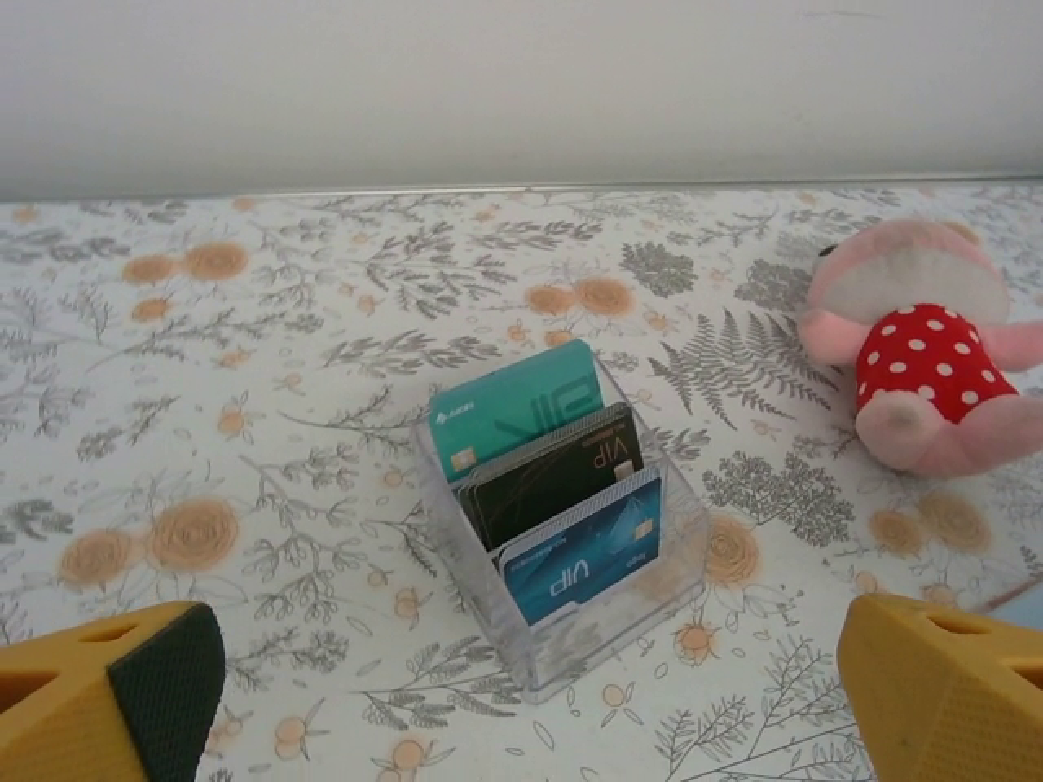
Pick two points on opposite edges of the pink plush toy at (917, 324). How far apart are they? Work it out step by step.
True span ≈ 16.8 cm
Edges: (861, 232), (1002, 463)
Span in the image = sqrt((1002 - 861)^2 + (463 - 232)^2) = 271 px
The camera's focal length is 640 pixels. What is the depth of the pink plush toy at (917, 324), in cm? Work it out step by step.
Distance = focal length * true span / span in the image = 640 * 16.8 / 271 = 39.7 cm
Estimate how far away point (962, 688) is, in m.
0.069
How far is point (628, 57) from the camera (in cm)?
52.2
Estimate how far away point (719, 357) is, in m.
0.426
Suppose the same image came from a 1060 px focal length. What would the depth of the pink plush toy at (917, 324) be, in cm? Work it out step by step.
Distance = focal length * true span / span in the image = 1060 * 16.8 / 271 = 65.7 cm
